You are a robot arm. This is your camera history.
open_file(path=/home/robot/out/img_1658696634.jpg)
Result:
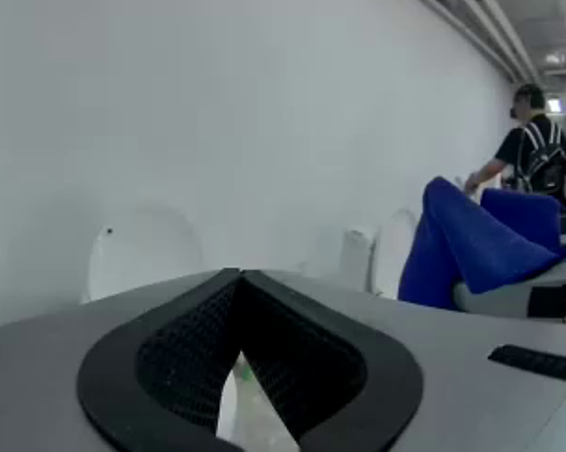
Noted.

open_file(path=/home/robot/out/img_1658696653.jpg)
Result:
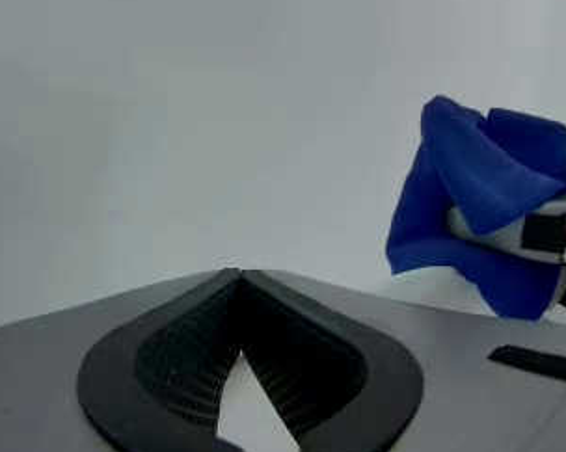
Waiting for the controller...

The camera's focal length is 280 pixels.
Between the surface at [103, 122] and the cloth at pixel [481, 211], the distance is 0.4 m.
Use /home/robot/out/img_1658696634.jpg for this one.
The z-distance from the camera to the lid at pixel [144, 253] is 0.9 m.
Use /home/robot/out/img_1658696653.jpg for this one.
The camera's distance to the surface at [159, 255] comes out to 0.4 m.
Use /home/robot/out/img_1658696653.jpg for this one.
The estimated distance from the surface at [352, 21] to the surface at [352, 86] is 0.1 m.
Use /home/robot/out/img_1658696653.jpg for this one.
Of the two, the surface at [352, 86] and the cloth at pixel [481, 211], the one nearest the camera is the cloth at pixel [481, 211].
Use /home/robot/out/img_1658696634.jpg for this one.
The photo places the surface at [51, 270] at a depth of 1.0 m.
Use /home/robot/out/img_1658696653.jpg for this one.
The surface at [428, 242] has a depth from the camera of 0.2 m.
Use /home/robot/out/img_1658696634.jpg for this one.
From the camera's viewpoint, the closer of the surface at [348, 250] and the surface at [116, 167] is the surface at [116, 167].
